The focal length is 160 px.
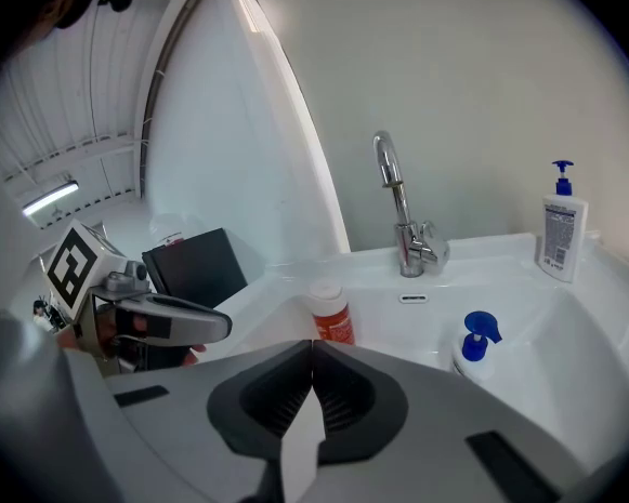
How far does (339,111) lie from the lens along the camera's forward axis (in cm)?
43.0

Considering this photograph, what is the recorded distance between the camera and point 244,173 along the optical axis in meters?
0.539

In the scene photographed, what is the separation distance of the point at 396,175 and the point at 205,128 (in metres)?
0.886

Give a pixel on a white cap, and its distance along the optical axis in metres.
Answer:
(326, 291), 0.218 metres

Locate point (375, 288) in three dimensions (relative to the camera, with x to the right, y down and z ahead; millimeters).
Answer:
(125, 76, 321)

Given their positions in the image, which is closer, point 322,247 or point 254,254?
point 322,247

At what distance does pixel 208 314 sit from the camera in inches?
4.57

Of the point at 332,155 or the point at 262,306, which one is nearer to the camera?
the point at 262,306

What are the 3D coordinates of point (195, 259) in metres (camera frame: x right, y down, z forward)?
(-0.543, 0.032, 0.653)

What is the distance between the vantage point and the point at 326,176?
537 mm

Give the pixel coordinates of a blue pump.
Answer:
(474, 344)

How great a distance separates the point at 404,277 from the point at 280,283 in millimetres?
356

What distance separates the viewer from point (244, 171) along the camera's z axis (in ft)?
1.758

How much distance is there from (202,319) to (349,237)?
0.526 meters

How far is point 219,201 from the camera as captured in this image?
0.694 metres

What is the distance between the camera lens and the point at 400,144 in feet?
1.263

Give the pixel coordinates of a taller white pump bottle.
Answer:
[561, 229]

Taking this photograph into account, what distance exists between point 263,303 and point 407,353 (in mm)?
367

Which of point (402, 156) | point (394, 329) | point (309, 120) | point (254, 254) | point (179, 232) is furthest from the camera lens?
point (179, 232)

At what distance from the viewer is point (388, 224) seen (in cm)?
48.8
